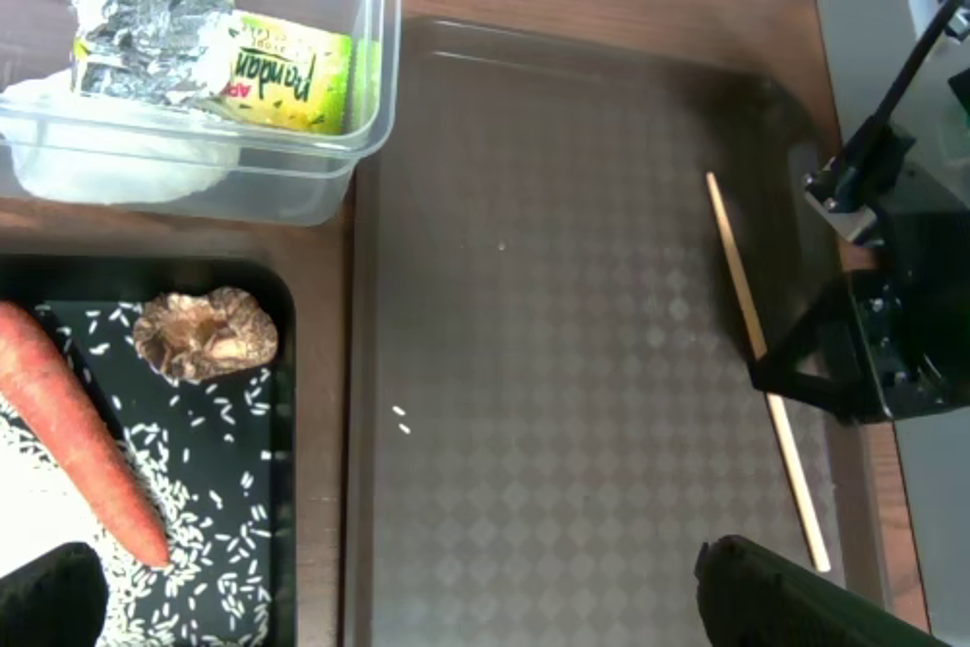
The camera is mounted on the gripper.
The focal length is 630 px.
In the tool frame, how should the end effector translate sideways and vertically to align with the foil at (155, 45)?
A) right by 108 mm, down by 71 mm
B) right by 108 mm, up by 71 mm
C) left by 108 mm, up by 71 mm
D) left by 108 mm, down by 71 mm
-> C
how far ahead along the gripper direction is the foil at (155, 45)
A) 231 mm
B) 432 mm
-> A
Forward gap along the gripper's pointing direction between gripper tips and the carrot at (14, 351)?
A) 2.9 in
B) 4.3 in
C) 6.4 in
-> C
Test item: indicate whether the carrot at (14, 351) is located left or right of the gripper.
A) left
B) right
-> A
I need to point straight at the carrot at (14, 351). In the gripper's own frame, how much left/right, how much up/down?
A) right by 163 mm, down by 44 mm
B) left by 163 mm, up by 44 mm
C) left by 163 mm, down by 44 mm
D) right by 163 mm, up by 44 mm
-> C
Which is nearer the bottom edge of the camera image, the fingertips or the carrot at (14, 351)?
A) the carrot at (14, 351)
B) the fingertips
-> B
